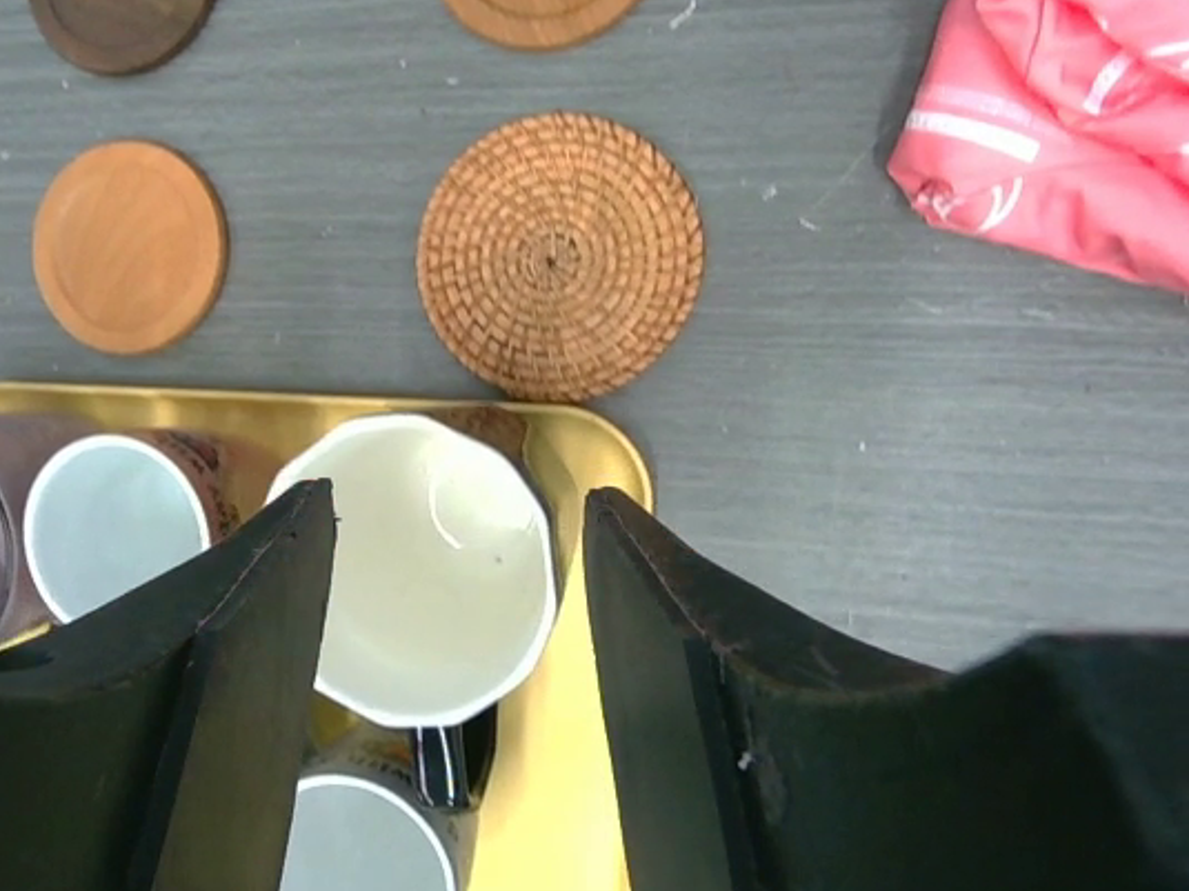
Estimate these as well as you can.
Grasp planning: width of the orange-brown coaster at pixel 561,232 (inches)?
4.1 in
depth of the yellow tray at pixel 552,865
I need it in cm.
33.9 cm
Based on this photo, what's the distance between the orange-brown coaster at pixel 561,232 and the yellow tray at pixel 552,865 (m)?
0.245 m
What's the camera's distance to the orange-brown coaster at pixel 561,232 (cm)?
32.5 cm
